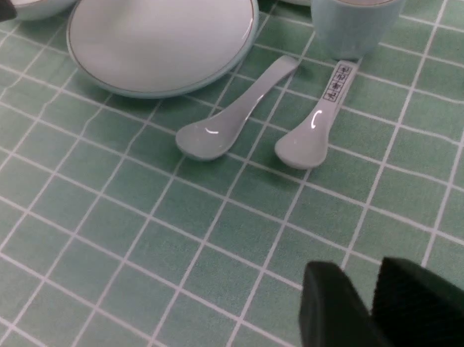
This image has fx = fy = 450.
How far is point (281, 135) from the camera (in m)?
0.376
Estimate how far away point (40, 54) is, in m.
0.455
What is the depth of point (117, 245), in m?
0.349
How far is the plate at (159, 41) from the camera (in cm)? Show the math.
Actual size ≈ 17.3 cm
Opposite edges: (68, 44), (252, 44)
Size in pixels = 252 - 68 = 184 px
Distance from the camera = focal length · actual size / size in pixels = 450 · 17.3 / 184 = 42.3 cm
